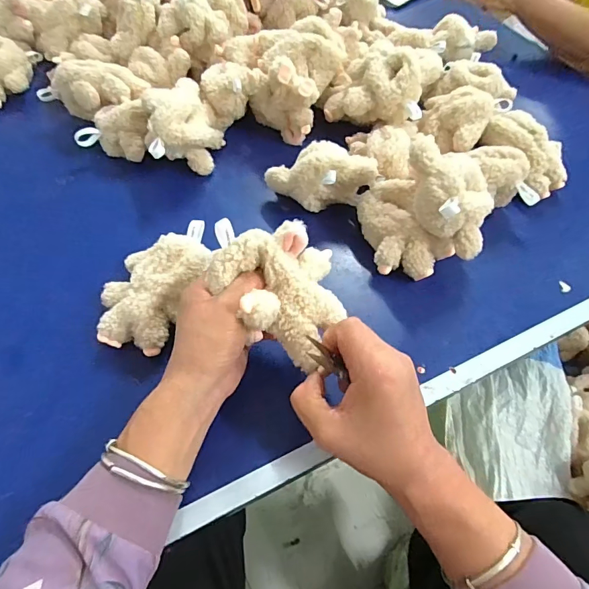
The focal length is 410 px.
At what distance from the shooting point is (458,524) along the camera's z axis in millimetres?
278

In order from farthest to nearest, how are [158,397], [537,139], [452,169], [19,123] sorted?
[19,123], [537,139], [452,169], [158,397]

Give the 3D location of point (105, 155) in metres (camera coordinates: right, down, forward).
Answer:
(-0.246, -0.181, 0.538)

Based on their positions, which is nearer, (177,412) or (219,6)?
(177,412)

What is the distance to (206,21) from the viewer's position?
0.554 m

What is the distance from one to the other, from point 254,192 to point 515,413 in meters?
0.646

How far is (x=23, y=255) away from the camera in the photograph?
0.455 meters

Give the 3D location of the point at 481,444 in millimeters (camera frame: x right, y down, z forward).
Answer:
(341, 274, 752)

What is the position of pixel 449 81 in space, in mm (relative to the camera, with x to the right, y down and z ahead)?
(218, -299, 578)

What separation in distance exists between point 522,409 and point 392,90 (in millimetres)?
631

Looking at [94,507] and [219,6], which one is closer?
[94,507]

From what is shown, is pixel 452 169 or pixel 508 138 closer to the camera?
pixel 452 169

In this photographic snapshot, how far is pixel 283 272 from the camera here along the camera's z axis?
0.332 m

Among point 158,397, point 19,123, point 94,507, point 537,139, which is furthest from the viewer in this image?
point 19,123

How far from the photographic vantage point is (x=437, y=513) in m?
0.281

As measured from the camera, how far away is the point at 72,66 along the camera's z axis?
528 millimetres

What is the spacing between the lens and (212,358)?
30.8 centimetres

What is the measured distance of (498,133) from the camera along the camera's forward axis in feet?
1.657

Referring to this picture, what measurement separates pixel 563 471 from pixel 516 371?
0.617ft

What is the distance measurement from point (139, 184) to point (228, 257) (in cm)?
26.2

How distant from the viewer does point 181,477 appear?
30.3 cm

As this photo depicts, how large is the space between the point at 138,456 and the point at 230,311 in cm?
11.8

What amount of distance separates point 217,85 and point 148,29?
155mm
